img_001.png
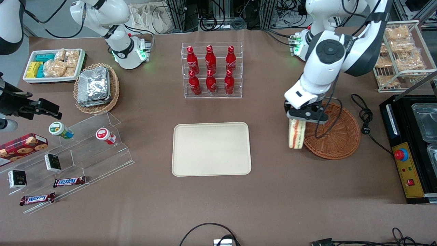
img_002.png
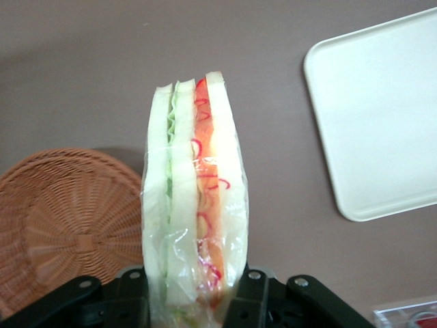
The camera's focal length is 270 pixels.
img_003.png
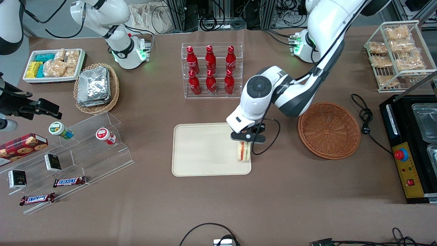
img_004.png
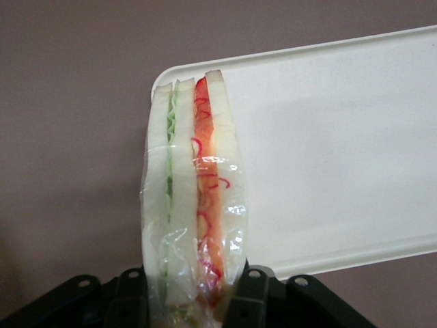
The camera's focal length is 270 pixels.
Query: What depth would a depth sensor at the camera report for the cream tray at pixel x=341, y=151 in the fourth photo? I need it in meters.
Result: 0.317m
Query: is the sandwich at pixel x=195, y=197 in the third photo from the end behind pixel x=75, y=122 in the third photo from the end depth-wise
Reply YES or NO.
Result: NO
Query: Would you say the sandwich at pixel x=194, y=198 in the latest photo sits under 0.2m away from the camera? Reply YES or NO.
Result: YES
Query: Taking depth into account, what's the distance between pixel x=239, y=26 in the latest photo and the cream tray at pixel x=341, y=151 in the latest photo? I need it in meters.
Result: 0.187m
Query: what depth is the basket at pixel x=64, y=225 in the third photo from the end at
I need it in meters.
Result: 0.404m
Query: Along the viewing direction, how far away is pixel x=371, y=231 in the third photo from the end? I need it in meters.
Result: 0.395m
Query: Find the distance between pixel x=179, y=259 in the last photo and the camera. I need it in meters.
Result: 0.107m
